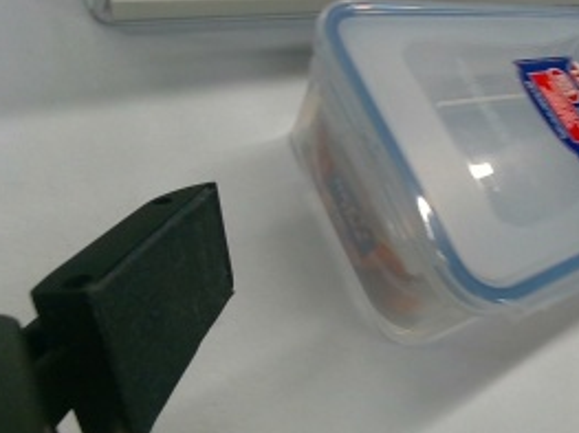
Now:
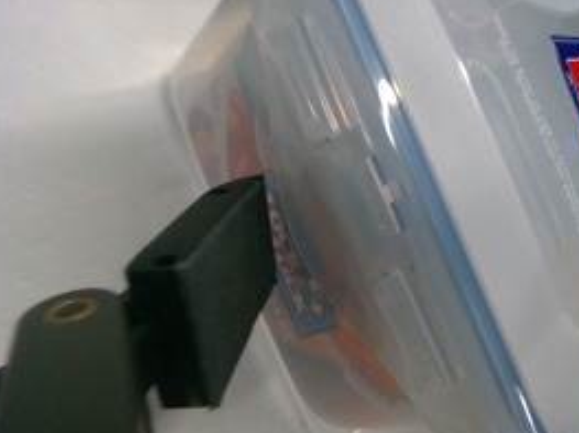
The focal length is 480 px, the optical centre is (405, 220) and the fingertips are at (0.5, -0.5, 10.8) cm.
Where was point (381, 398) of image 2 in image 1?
[403, 283]
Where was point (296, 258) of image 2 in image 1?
[352, 210]
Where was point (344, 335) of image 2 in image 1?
[380, 247]
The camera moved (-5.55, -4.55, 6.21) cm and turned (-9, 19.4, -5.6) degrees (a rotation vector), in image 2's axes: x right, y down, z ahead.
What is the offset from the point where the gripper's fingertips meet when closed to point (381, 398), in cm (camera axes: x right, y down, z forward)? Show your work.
Match in image 1: (403, 283)
Lens distortion: small
Corrected for the turn = (403, 283) rotated by (9, -19.4, 5.6) degrees = (232, 199)
Parallax in y = 199 − 398 = -199 px
Pixels from centre = 199 − 220 = -21 px
Depth = (focal length × move down − pixels from centre × move ahead) / parallax = (480 × (-4.55) − (-21) × 6.21) / (-199) = (-2184 − (-130.41)) / (-199) = -2053.59 / (-199) = 10.3 cm
Right of the camera = (x − centre x) × depth / focal length = (381 − 405) × 10.3 / 480 = -0.5 cm
Down from the camera = (y − centre y) × depth / focal length = (398 − 220) × 10.3 / 480 = 3.8 cm
From the fingertips = (right, down, depth) − fingertips = (-0.5, 3.8, 10.3) − (0.5, -0.5, 10.8) = (-1.0, 4.3, -0.5) cm
If I closed now, would that point be between the fingertips? no
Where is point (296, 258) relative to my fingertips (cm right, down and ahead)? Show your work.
Match in image 1: (352, 210)
Lens distortion: small
Corrected for the turn = (352, 210) rotated by (9, -19.4, 5.6) degrees = (177, 114)
Parallax in y = 114 − 258 = -144 px
Pixels from centre = 114 − 220 = -106 px
Depth = (focal length × move down − pixels from centre × move ahead) / parallax = (480 × (-4.55) − (-106) × 6.21) / (-144) = (-2184 − (-658.26)) / (-144) = -1525.74 / (-144) = 10.6 cm
Right of the camera = (x − centre x) × depth / focal length = (296 − 405) × 10.6 / 480 = -2.4 cm
Down from the camera = (y − centre y) × depth / focal length = (258 − 220) × 10.6 / 480 = 0.8 cm
From the fingertips = (right, down, depth) − fingertips = (-2.4, 0.8, 10.6) − (0.5, -0.5, 10.8) = (-2.9, 1.3, -0.2) cm
If I closed now, would that point be between the fingertips? maybe
